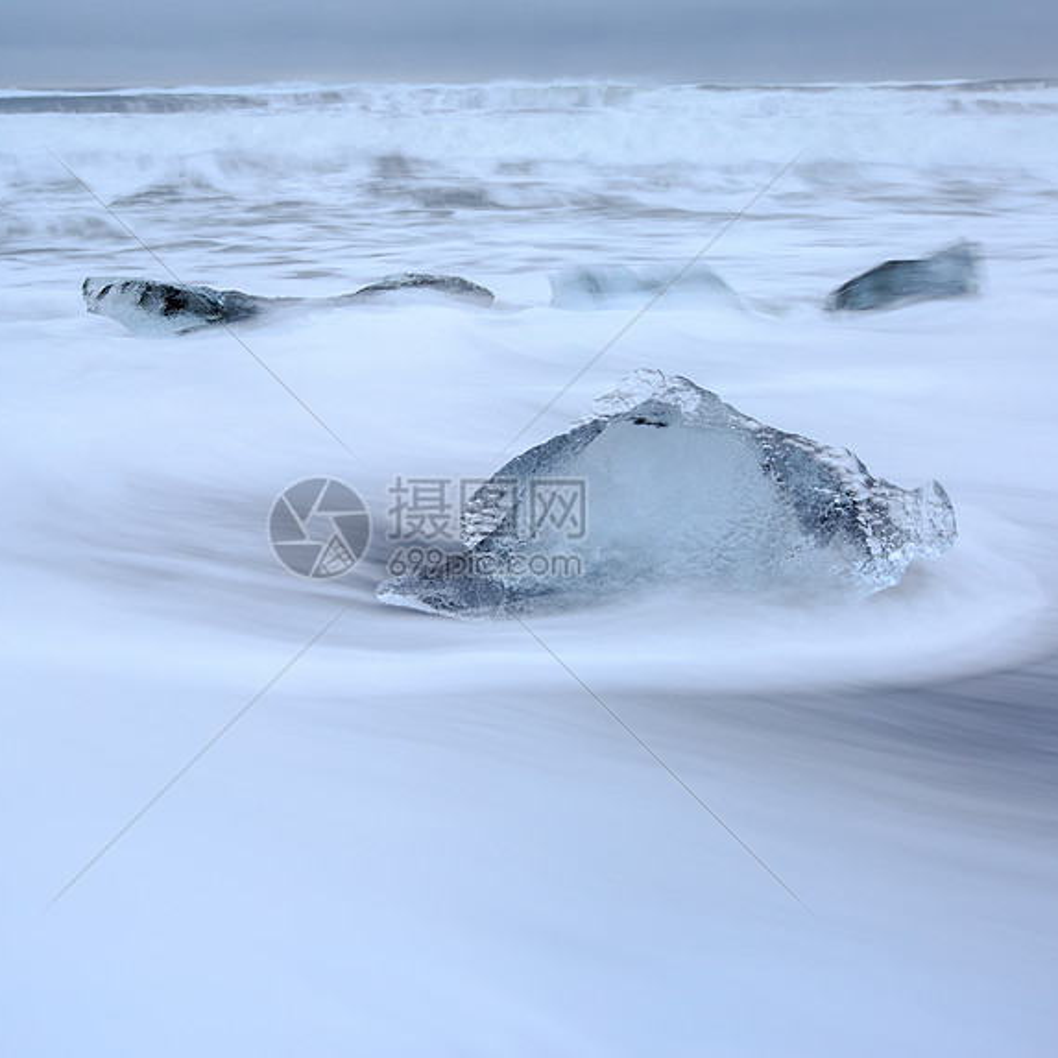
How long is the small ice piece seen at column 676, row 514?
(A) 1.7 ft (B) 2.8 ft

B

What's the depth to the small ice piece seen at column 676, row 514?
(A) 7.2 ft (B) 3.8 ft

A

